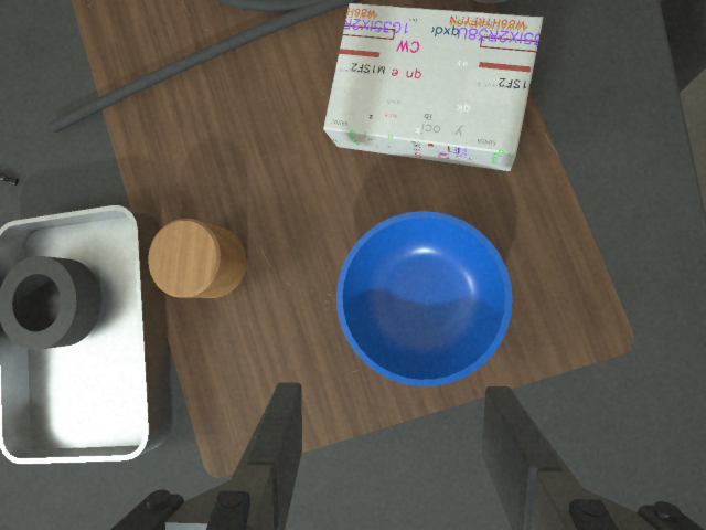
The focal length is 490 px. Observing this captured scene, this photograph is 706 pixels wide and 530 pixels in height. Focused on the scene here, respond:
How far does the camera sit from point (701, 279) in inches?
8.70

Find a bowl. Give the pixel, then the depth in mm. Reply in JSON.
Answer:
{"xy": [424, 298], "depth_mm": 243}

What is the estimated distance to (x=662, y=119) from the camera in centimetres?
22.9

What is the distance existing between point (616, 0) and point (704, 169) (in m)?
0.718

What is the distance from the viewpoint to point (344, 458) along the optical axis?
25.0cm

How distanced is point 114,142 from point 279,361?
0.165 meters

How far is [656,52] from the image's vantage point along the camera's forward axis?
0.759 ft

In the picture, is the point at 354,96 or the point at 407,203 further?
the point at 407,203

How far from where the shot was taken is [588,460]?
226 mm

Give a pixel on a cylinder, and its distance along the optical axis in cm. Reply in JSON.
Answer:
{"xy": [196, 260], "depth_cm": 23.9}

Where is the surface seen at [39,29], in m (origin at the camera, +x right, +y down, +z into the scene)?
(-0.199, -0.150, 0.310)

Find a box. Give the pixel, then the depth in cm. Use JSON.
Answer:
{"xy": [432, 84], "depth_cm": 22.3}

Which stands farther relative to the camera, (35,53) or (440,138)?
(35,53)

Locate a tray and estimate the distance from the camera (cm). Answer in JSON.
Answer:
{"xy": [100, 368], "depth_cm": 28.0}

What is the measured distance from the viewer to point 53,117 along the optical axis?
0.303 m

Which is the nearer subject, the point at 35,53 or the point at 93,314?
the point at 93,314

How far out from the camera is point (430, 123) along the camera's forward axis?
22.2 centimetres

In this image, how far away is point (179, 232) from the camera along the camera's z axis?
0.796 ft

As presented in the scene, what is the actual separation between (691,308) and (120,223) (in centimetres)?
29.8

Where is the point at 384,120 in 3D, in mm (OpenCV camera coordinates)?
(15, -67, 227)

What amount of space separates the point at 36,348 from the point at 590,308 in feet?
0.948
